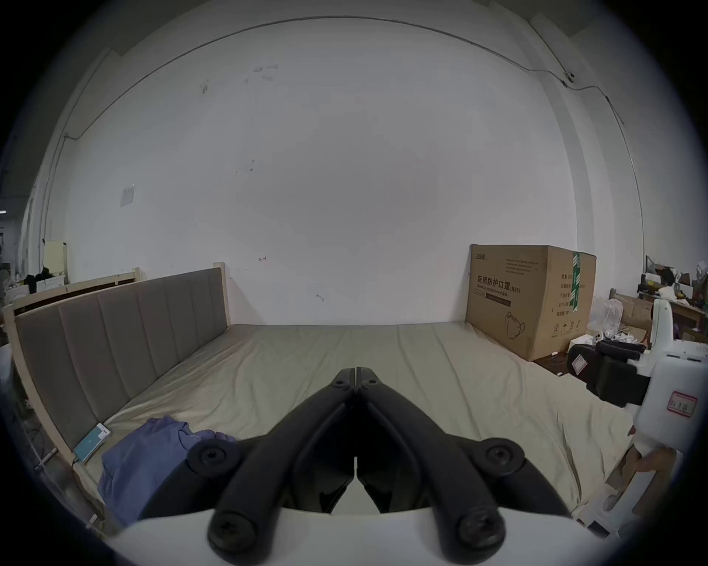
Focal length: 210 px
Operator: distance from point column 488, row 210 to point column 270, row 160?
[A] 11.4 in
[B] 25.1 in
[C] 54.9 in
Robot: C
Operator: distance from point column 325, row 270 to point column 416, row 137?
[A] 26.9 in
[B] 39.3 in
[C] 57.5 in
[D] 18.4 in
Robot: B
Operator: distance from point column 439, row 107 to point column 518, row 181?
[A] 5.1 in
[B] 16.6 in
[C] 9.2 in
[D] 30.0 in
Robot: D
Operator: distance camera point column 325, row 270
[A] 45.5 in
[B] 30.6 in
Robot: A
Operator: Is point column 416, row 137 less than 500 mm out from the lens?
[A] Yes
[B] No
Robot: B
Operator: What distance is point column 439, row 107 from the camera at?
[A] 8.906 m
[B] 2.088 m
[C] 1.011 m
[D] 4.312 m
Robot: C
